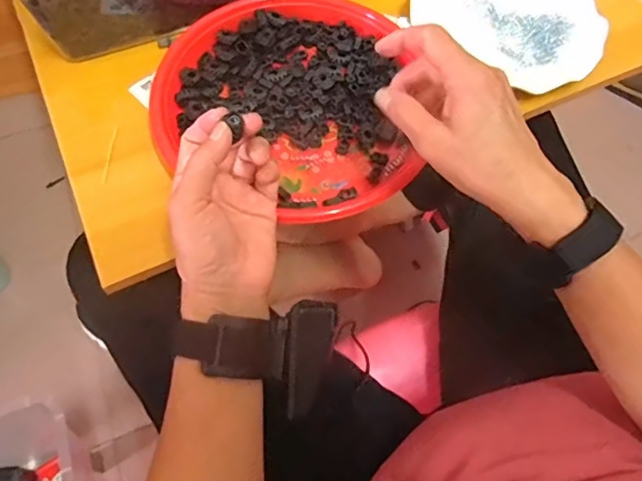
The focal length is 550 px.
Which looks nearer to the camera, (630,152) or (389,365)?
(389,365)

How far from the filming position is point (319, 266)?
730 mm

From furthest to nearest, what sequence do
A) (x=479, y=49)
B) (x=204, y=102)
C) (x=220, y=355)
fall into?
(x=479, y=49) > (x=204, y=102) > (x=220, y=355)

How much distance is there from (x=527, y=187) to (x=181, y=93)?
11.94 inches

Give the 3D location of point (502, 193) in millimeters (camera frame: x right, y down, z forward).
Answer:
(110, -29, 332)

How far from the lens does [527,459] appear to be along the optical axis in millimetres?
364

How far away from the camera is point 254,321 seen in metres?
0.352

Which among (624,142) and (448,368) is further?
(624,142)

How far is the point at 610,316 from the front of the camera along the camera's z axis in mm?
348

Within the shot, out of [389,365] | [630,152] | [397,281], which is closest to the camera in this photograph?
[389,365]

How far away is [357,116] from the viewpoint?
47.0cm

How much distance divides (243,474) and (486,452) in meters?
0.160

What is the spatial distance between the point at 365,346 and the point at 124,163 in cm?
30.3

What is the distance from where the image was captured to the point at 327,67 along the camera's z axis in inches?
19.51

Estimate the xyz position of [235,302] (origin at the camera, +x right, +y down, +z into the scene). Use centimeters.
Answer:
(-5.2, 3.7, 34.6)

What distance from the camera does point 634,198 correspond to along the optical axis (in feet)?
3.782

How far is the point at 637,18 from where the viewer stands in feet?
1.881

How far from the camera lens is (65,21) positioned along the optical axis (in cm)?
45.1

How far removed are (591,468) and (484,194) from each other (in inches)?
6.88

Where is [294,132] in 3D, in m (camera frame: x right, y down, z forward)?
(-0.022, -0.094, 0.468)

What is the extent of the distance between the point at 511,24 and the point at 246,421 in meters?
0.444

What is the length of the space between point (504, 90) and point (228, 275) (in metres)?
0.206

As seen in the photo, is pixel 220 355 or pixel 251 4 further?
pixel 251 4
